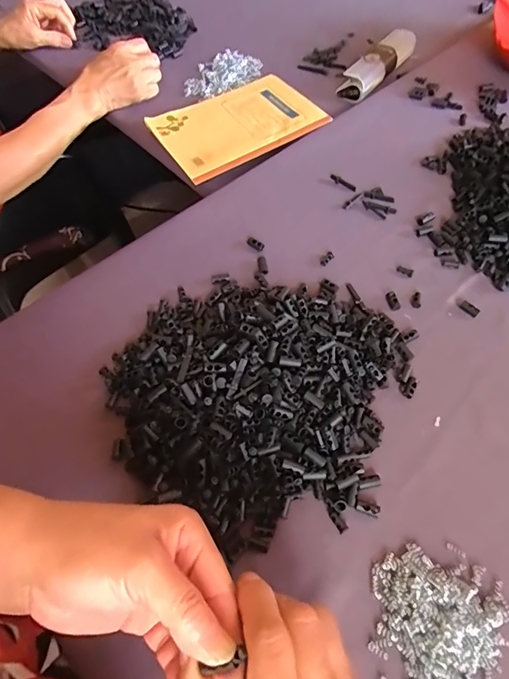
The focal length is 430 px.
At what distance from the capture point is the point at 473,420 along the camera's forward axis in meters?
0.366

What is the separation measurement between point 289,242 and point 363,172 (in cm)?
14.4

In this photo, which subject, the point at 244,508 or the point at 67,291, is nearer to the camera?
the point at 244,508

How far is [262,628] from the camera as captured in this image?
196mm

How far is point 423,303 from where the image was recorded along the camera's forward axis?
1.386ft

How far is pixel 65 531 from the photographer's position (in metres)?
0.213

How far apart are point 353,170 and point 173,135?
0.809ft

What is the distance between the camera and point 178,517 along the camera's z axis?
0.238m

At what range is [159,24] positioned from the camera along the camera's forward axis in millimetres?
739

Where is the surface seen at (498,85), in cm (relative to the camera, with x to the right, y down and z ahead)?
(34.6, -36.1, 60.5)

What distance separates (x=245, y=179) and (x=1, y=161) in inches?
12.16

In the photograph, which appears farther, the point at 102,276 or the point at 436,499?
the point at 102,276

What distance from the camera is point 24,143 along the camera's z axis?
556mm

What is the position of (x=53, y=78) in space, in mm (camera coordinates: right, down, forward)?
(-367, -476, 782)

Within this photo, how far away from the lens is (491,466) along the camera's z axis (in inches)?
13.65

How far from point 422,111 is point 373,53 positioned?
127mm

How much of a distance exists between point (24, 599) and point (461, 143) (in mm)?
618

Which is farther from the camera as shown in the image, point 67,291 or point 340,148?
point 340,148

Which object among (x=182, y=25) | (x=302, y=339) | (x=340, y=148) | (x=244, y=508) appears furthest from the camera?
(x=182, y=25)

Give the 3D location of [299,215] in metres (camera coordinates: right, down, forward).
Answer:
(0.051, -0.139, 0.480)

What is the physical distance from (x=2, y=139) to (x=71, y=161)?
121mm

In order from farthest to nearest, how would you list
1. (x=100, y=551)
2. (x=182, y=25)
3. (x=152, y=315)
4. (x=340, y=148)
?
(x=182, y=25) > (x=340, y=148) > (x=152, y=315) > (x=100, y=551)

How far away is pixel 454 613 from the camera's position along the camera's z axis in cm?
28.6
